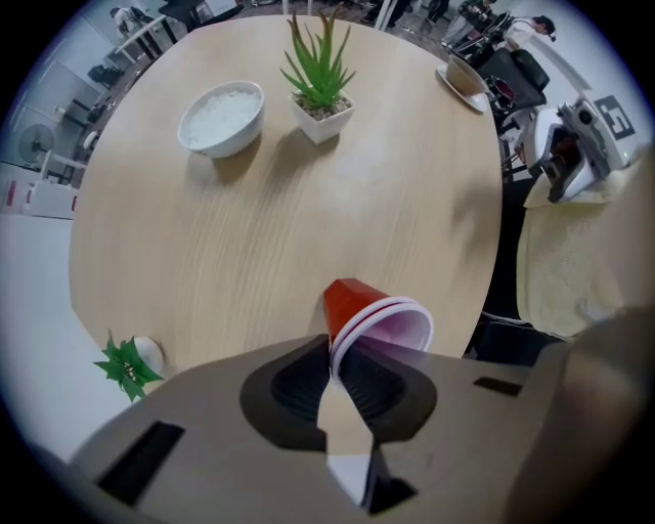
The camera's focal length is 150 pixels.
Prompt: Is the cup @ (375, 317) more distant from the camera than 6 cm?
Response: Yes.

Prompt: Is the point at (453, 173) more distant from the camera than 10 cm?
Response: Yes.

Prompt: Is the point at (461, 225) more distant from the camera than 10 cm?
Response: Yes.

Prompt: Is the point at (400, 207) more distant from the camera than 9 cm?
Response: Yes.

Prompt: Is the point at (447, 238) more distant from the camera than 10 cm?
Response: Yes.

